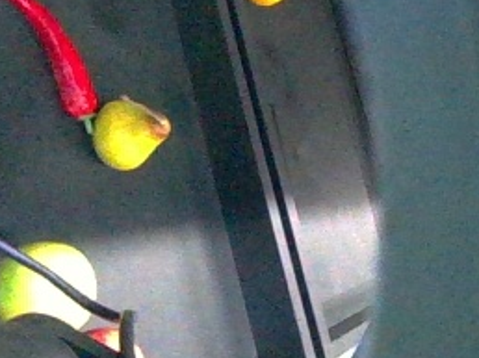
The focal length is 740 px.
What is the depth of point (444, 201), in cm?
8.2
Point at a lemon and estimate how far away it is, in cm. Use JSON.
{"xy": [130, 132], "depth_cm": 73.1}
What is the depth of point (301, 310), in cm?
91.2
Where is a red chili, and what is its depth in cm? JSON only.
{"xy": [77, 91], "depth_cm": 72.0}
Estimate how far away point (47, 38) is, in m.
0.716
